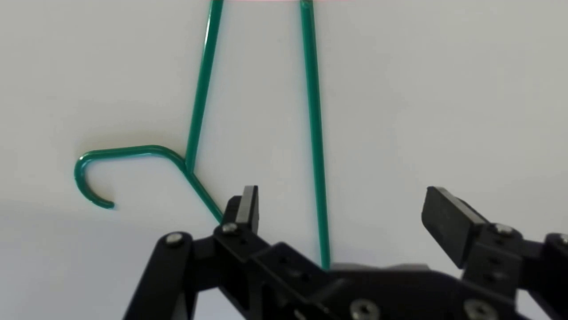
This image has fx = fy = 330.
**What is the distance between the camera and the point at [300, 70] in cm?**
24.7 centimeters

**The point at [90, 136] — depth in cm?**
28.5 centimeters

**is the camera less than 20 centimeters away from the point at [207, 296]
Yes or no?**
no

**Please tell me the depth of the point at [346, 220] as seen from the camera. Use cm.**
30.1 centimeters

**Is the point at [66, 164] less than 50 centimeters away from where the picture was taken? Yes or no?**
yes

